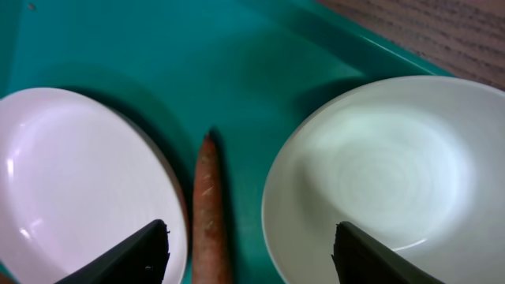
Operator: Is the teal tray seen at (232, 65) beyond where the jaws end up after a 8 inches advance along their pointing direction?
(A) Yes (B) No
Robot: (B)
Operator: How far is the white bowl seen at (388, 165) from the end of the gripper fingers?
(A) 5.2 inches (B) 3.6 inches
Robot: (B)
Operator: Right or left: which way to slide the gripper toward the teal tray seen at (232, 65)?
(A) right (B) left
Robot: (B)
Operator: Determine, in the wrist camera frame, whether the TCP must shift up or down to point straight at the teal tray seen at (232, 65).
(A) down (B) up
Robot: (B)
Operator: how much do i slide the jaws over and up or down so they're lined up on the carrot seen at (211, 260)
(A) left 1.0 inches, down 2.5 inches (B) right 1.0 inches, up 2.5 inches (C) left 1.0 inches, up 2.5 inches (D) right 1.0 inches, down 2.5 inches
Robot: (A)
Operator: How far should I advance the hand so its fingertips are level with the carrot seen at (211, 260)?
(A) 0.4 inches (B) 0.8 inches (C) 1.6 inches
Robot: (C)
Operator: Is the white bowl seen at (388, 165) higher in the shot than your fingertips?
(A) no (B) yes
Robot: (B)
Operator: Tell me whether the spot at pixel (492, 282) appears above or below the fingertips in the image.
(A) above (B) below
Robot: (B)
